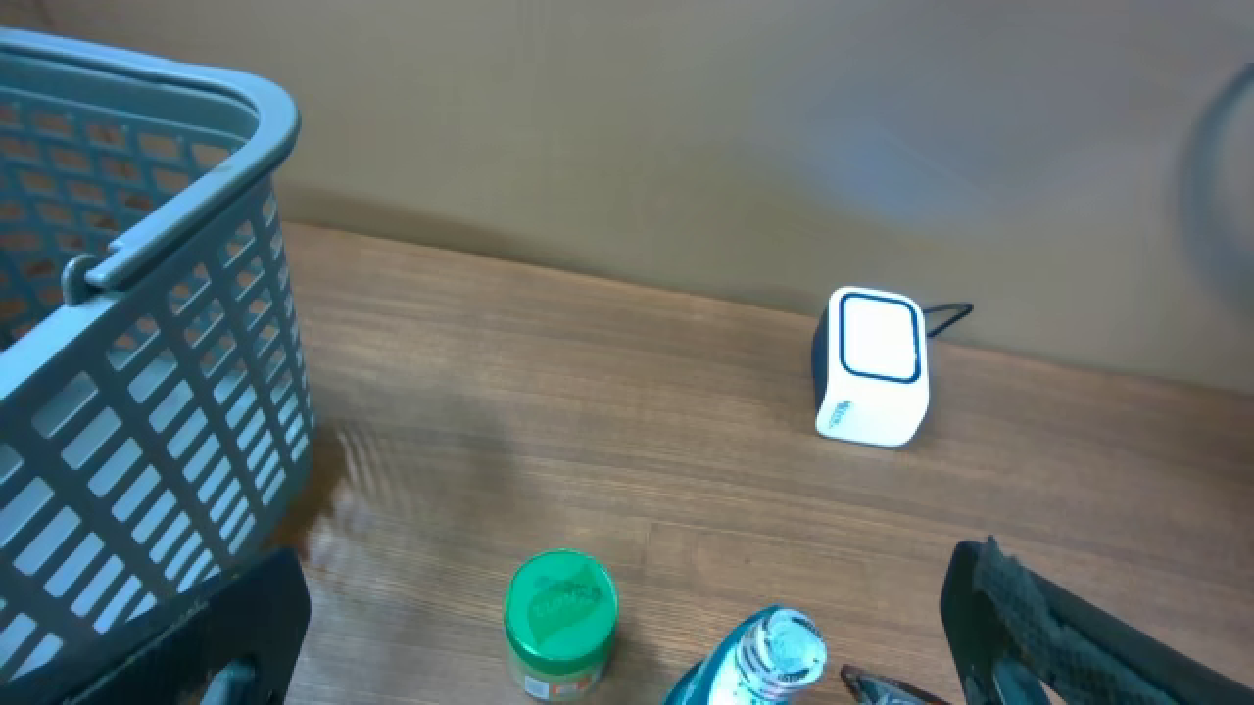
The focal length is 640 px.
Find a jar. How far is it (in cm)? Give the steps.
Location: (563, 596)
Opposite edges: (504, 624), (616, 624)
Size in the image = 616 - 504 = 112 px
True size ~ 6.3 cm
Distance = focal length * true size / size in the image = 640 * 6.3 / 112 = 36.0 cm
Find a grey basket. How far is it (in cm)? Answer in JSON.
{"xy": [159, 414], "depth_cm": 29.6}
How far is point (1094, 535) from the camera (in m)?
0.53
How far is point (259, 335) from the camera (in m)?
0.37
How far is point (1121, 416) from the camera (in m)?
0.64
